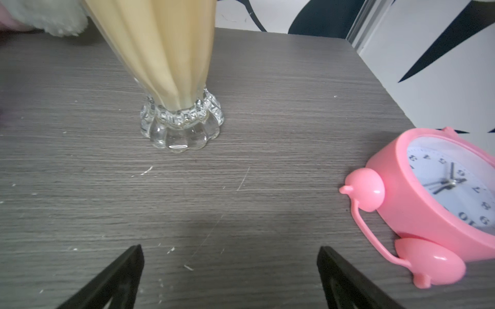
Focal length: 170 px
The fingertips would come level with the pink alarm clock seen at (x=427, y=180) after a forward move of 6 centimetres.
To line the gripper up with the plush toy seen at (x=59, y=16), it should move 22 centimetres left and 14 centimetres up.
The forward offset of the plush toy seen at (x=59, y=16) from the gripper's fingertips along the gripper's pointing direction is 19 centimetres.
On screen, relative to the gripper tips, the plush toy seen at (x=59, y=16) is higher.
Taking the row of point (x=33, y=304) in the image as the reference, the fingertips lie above it.
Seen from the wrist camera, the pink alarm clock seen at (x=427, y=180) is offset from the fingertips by 16 centimetres right.
